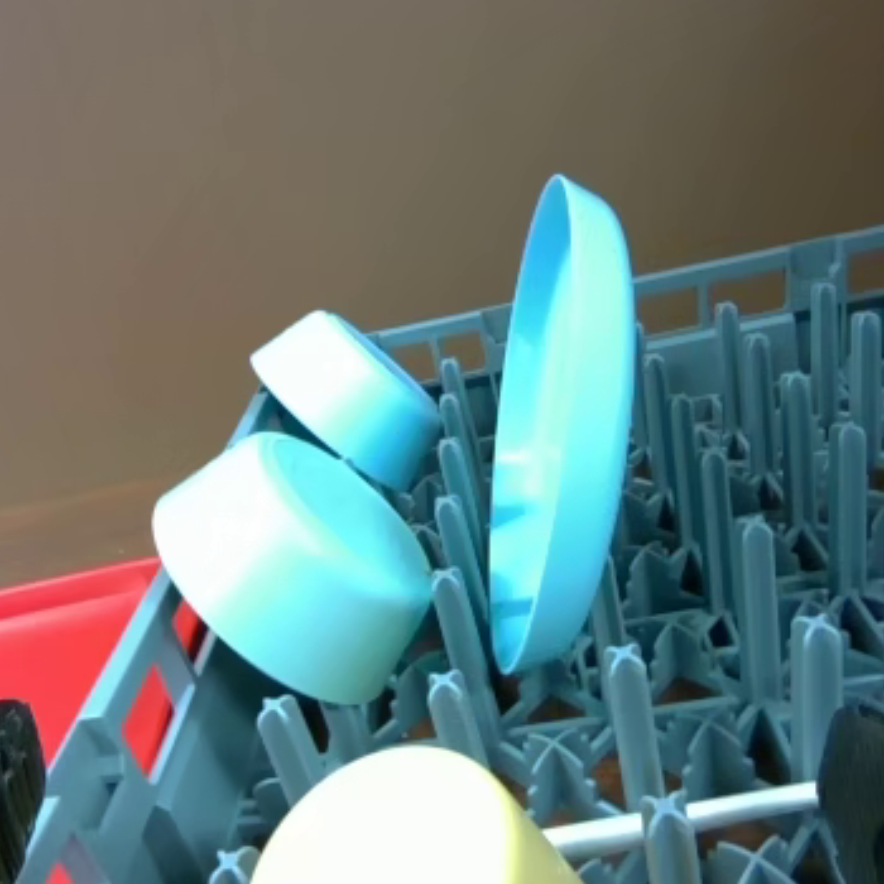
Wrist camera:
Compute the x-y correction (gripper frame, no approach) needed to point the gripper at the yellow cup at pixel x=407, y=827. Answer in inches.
Left: 0.2 inches; down: 2.5 inches

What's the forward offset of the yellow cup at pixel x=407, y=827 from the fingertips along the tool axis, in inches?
Roughly 1.7 inches

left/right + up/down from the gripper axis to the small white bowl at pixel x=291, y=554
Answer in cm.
Left: 4.9 centimetres; down: 8.2 centimetres

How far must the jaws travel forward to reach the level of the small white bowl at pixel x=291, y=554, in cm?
Roughly 17.0 centimetres

